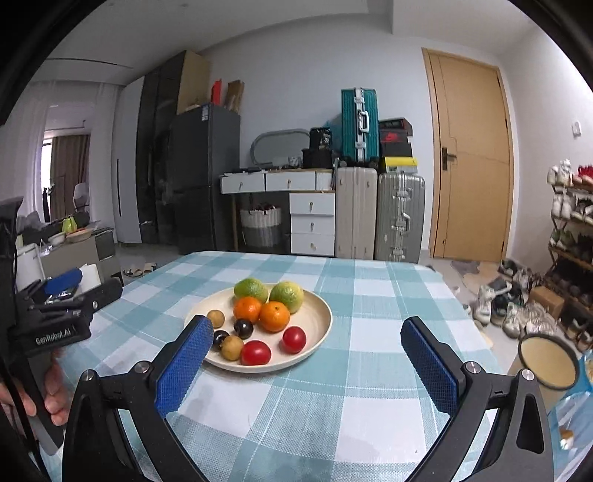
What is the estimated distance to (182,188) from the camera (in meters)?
2.089

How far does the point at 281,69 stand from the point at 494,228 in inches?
124.81

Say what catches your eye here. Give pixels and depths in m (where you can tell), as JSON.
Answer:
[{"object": "round cream-filled tin", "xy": [548, 365]}, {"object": "blue-and-white checked table", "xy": [370, 370], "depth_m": 0.226}, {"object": "cream plate", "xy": [318, 315], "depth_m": 0.321}]

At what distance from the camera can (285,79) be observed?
6.743 ft

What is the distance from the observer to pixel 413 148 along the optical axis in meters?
2.028

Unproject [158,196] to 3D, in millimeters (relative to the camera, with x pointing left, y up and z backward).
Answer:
(1924, 774, -2406)

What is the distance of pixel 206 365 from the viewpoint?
22.4 centimetres

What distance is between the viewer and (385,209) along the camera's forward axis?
164.3 centimetres

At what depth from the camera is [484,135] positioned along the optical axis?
1.757 metres

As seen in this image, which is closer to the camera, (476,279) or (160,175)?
(476,279)

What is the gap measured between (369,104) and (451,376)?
1.982 metres

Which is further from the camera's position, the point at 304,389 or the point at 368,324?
the point at 368,324

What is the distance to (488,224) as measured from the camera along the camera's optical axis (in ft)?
6.671

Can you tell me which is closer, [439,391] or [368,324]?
[439,391]

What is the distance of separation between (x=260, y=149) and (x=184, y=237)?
1281 millimetres

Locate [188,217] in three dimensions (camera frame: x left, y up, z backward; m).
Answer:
(1.264, 0.412, -2.160)

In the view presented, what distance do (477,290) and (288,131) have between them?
7.666 feet

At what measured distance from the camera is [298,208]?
5.981 ft
